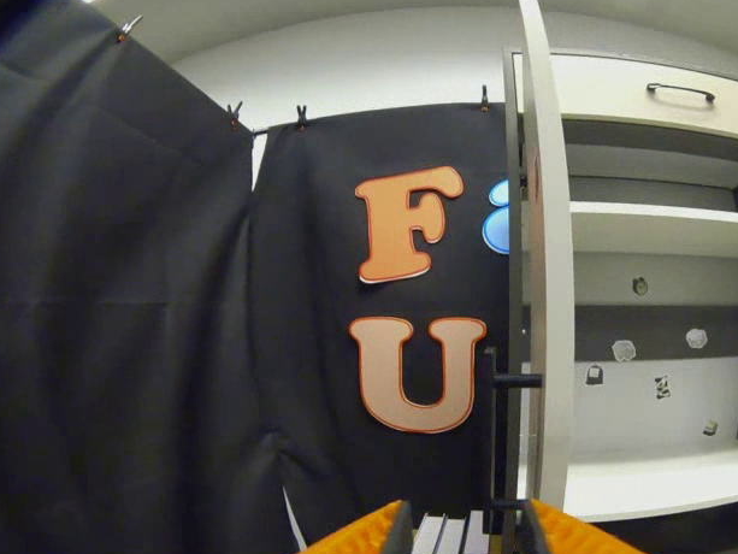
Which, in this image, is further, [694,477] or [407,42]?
[407,42]

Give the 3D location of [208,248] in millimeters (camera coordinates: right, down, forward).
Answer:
(-420, -90, 942)

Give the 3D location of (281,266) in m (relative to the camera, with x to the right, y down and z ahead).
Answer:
(-0.237, -0.034, 1.017)

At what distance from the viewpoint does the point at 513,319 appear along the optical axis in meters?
0.397

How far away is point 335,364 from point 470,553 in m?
0.605

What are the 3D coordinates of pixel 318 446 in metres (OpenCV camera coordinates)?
(-0.151, 0.479, 0.897)

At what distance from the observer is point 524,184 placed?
1.404 ft

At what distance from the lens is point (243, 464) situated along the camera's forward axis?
882mm

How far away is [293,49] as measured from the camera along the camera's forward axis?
1239 mm

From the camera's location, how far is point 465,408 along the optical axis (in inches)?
31.21

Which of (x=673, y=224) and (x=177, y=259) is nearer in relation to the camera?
(x=673, y=224)

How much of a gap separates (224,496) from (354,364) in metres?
0.546

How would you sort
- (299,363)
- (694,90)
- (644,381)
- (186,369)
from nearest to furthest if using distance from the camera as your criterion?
(694,90) < (644,381) < (186,369) < (299,363)

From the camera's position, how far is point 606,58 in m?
0.421

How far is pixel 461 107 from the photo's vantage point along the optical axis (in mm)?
946

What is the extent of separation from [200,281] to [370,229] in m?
0.448

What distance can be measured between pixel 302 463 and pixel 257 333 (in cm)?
40.5

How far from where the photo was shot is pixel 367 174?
3.227ft

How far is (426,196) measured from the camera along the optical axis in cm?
91.8

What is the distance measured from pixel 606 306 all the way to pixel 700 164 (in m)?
0.367

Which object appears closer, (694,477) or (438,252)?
(694,477)

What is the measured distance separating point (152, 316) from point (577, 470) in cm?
92.2

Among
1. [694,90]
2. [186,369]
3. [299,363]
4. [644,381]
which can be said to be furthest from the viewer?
[299,363]
